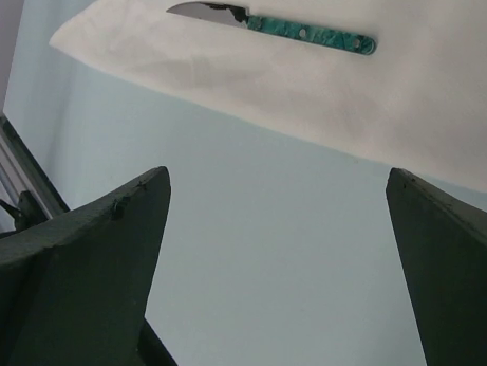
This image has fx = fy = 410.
- lateral move to align with the cloth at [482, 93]: right by 11.7 centimeters
- the knife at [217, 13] lateral side vs the fingertips: left
